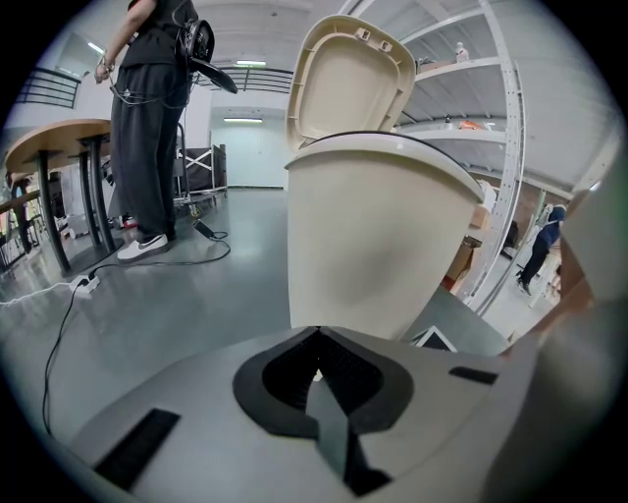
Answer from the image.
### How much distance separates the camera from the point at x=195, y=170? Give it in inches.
56.2 inches

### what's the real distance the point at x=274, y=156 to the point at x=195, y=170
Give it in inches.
135.4 inches

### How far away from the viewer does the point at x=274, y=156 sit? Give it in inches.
164.8 inches

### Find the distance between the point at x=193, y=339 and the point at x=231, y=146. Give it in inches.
209.7 inches

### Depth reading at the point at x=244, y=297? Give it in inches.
17.6 inches

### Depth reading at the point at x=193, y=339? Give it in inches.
11.0 inches

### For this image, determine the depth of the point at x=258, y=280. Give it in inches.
21.0 inches

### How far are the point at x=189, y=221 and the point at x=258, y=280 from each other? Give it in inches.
42.1 inches

